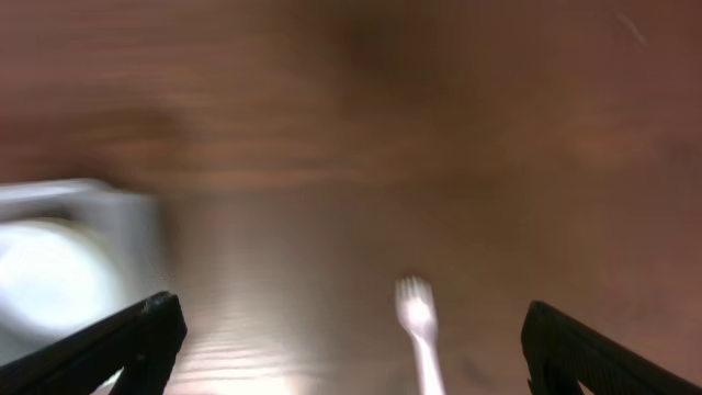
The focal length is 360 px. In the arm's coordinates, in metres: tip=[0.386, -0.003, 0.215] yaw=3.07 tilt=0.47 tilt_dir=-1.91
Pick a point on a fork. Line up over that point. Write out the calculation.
Fork: at (412, 297)
Where the gripper would land: (313, 241)
Offset right in the image ≈ 0.093 m
Offset up in the image ≈ -0.053 m
Image right, in the arm's axes = (cos(yaw), sin(yaw)) = (cos(3.07), sin(3.07)) = (-0.997, 0.072)
Image up, in the arm's axes = (-sin(yaw), cos(yaw)) = (-0.072, -0.997)
Move = offset right · image right + offset up · image up = 0.093 · (-0.997, 0.072) + (-0.053) · (-0.072, -0.997) = (-0.089, 0.060) m
Goal = tip + move = (0.386, -0.003) + (-0.089, 0.060) = (0.297, 0.057) m
Length of the move = √((-0.089)² + 0.060²) = 0.107 m
Lined up before the move (within 0.02 m)? 0.107 ≥ 0.02, so no
